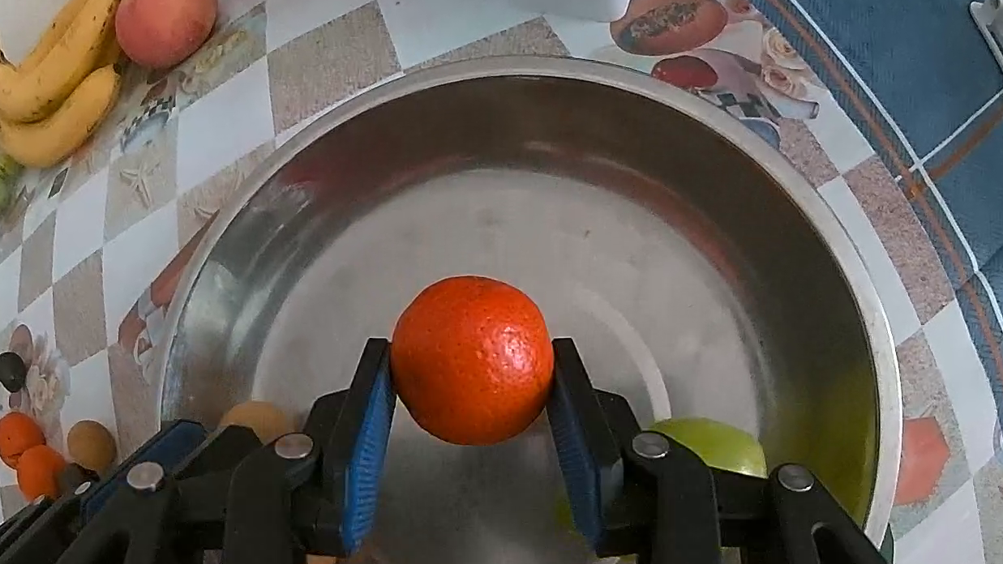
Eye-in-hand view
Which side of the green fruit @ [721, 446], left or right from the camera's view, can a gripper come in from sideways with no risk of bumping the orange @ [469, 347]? right
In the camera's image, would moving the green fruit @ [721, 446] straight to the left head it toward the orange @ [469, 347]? yes
